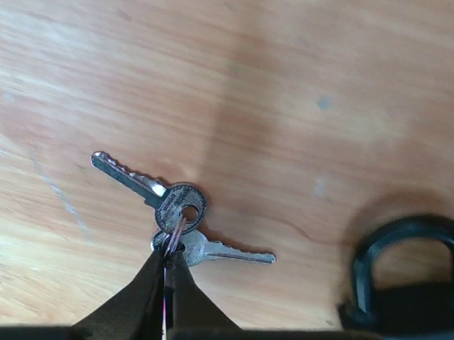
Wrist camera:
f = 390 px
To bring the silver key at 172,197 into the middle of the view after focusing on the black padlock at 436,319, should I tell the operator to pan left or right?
left

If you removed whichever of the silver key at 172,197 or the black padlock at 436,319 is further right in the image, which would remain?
the silver key

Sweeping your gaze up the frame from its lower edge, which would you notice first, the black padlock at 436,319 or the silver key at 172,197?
the black padlock

